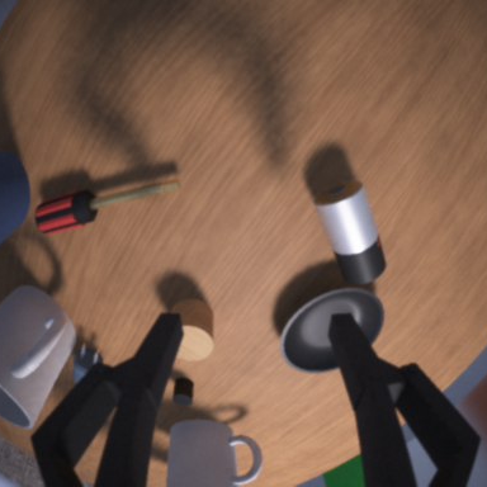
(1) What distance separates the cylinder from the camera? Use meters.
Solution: 0.155m
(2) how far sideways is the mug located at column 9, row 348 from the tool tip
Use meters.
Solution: 0.166m to the left
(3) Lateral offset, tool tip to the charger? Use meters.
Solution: 0.150m to the left
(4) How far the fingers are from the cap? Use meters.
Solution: 0.145m
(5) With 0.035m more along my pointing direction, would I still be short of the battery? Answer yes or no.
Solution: yes
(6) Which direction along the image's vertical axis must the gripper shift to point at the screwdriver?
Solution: up
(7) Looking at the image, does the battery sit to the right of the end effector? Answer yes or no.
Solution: yes
